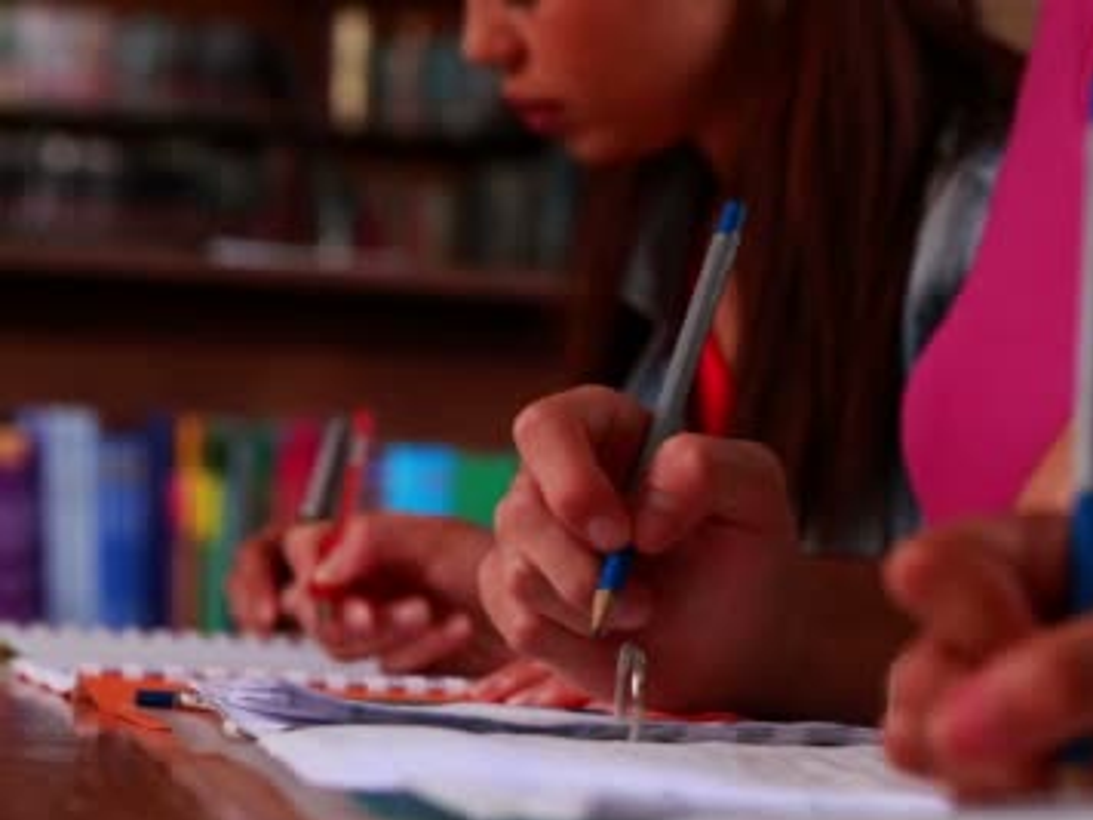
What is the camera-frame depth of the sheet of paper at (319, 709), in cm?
162.7
